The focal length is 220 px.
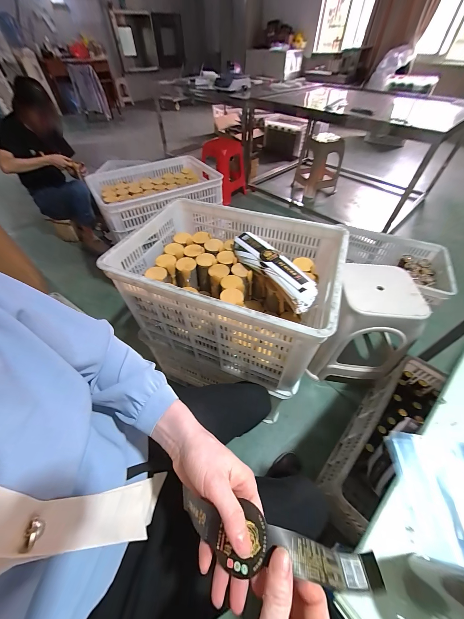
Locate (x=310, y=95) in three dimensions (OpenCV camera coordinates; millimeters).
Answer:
(680, -1860, 1955)

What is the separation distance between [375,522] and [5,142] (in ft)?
7.347

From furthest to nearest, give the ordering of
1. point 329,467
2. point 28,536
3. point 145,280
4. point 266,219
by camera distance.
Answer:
point 329,467 → point 266,219 → point 145,280 → point 28,536

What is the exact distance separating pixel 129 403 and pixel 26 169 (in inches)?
65.85

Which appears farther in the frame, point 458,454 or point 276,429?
point 276,429

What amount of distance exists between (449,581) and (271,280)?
1.911 feet

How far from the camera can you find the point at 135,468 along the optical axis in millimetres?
366

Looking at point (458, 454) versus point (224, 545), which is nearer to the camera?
point (224, 545)

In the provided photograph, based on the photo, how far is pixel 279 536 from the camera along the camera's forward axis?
22.7cm

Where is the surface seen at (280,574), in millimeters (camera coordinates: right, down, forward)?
(44, 237, 201)

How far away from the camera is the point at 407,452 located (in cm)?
40.2

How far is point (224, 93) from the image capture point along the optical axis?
1998 mm

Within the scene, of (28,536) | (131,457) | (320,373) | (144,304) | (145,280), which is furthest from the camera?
(320,373)

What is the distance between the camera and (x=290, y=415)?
983 mm

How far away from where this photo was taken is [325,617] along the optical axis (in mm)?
194

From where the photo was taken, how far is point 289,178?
2359mm

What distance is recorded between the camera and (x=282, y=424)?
0.966m

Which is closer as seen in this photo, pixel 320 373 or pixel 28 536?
pixel 28 536

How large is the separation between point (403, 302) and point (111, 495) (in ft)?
3.185

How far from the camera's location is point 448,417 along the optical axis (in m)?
0.442

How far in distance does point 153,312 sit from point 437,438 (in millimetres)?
714

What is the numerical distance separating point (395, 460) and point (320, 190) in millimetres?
2382

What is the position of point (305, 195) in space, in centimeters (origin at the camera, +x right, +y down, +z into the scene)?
(74.7, -115.0, 227.4)
